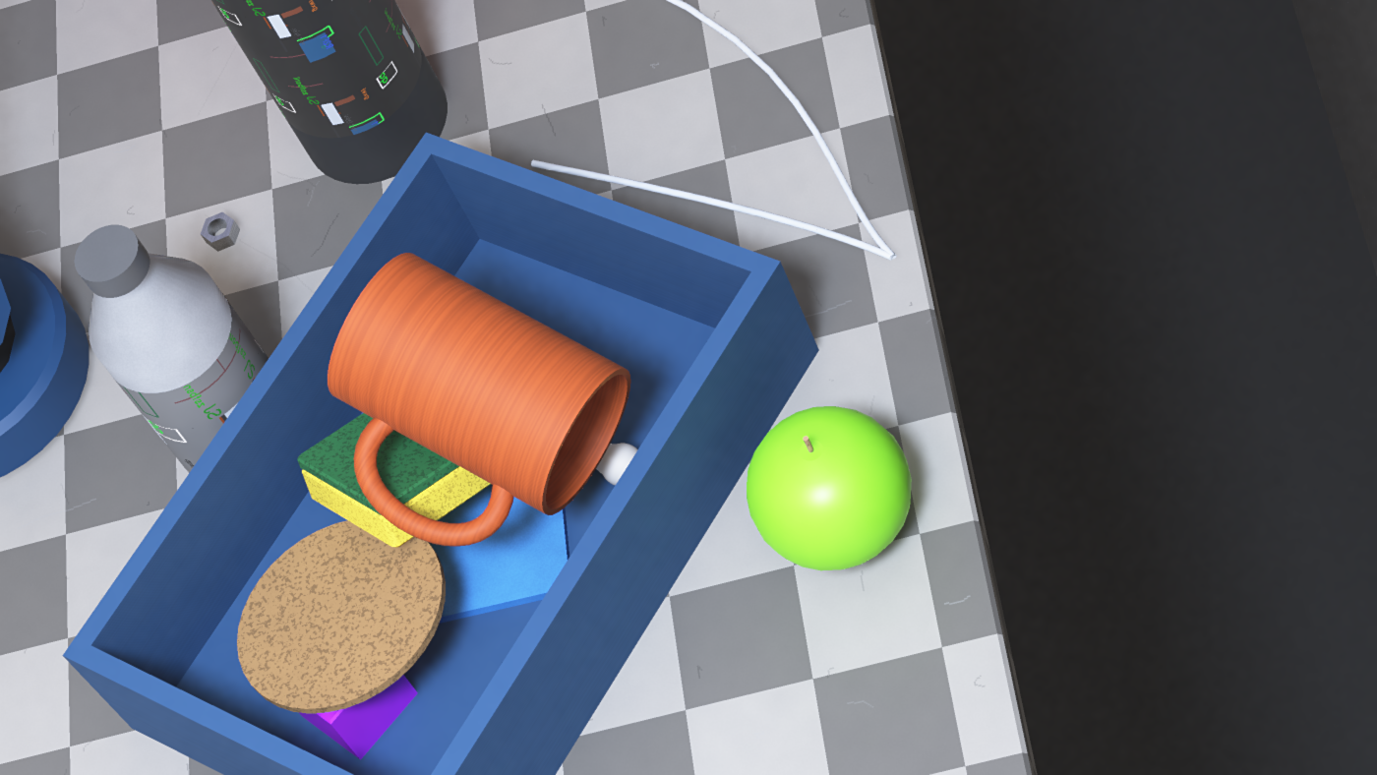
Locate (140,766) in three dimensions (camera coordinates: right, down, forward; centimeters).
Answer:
(-25.0, 17.3, 144.2)

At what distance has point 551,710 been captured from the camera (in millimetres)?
1360

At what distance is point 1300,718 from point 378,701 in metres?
0.839

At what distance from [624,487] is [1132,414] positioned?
35.34 inches

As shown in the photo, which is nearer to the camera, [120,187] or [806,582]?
[806,582]

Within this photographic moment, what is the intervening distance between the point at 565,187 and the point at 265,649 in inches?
9.89

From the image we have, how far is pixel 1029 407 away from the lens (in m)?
2.217

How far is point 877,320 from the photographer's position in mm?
1462

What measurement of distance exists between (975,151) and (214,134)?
33.40 inches

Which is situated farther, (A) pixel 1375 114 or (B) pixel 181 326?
(A) pixel 1375 114

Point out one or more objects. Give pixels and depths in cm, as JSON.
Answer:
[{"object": "coaster", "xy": [339, 619], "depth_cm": 139.7}]

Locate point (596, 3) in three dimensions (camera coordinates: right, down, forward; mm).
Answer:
(-47, -195, 1608)

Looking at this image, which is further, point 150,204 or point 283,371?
point 150,204

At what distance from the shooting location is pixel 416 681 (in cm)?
142.3

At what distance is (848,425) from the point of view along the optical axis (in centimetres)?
136.2

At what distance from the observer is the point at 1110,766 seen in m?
2.059

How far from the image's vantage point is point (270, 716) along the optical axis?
4.702ft

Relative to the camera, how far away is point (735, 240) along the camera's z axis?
1.507 meters
